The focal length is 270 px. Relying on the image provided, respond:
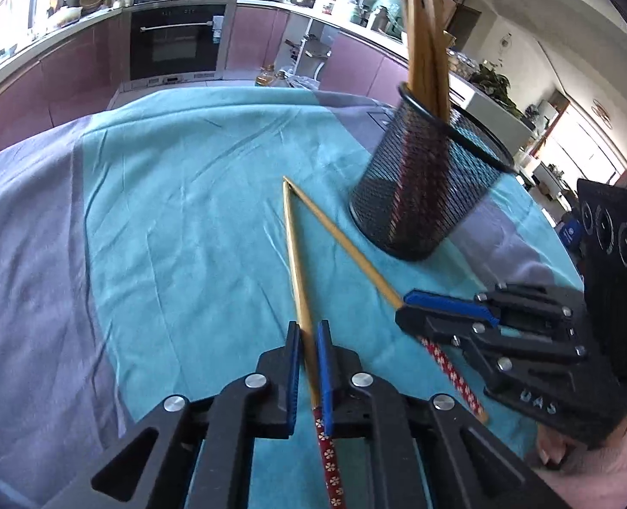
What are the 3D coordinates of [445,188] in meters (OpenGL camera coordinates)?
(0.074, 0.037, -0.133)

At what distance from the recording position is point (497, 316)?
0.121m

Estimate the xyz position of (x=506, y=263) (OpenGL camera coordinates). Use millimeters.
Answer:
(202, -8, -224)

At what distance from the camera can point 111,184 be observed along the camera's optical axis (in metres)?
0.139

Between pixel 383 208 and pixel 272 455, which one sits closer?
pixel 272 455

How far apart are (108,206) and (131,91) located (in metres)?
2.282

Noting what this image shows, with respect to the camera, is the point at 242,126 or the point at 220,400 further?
the point at 242,126

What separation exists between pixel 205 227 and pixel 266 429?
4.64 inches

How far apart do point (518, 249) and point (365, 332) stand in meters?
0.251

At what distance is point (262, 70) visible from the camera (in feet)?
6.238

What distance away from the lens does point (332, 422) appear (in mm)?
65

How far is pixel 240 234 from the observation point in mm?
151

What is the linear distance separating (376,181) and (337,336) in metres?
0.099

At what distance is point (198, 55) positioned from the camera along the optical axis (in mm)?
1536

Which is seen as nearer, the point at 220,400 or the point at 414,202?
the point at 220,400

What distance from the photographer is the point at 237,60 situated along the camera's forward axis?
1.732 meters

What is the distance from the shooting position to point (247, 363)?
0.370 feet
